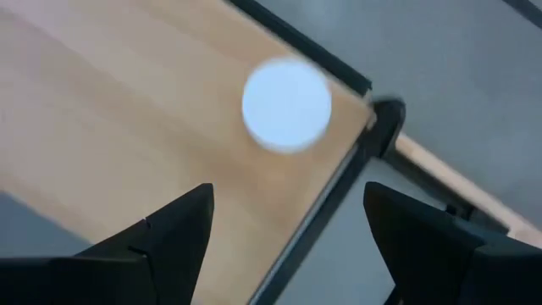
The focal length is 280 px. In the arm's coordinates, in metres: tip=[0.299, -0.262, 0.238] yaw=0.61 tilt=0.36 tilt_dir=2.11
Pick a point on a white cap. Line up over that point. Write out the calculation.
White cap: at (287, 104)
Going straight down, the gripper lands at: (279, 177)
Gap right in the image ≈ -0.001 m
Gap up in the image ≈ 0.042 m
Image right, in the arm's axes = (cos(yaw), sin(yaw)) = (cos(0.61), sin(0.61)) = (0.820, 0.573)
Image up, in the arm's axes = (-sin(yaw), cos(yaw)) = (-0.573, 0.820)
Move = gap right × image right + gap up × image up = -0.001 × (0.820, 0.573) + 0.042 × (-0.573, 0.820) = (-0.025, 0.034) m
New position = tip + move = (0.299, -0.262) + (-0.025, 0.034) = (0.274, -0.228) m
Length of the move = √((-0.025)² + 0.034²) = 0.042 m
Lined up to begin with (within 0.02 m)? 0.042 ≥ 0.02, so no
